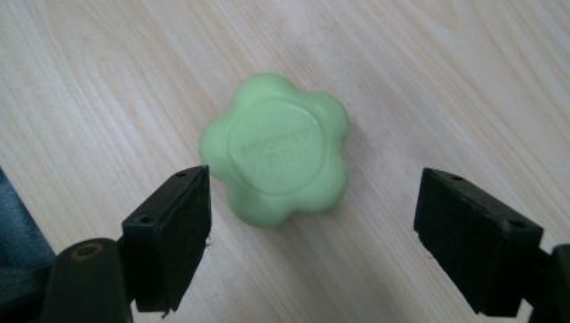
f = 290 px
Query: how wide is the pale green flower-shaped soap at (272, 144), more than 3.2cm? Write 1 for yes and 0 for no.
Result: 1
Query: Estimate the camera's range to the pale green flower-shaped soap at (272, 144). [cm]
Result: approx. 11cm
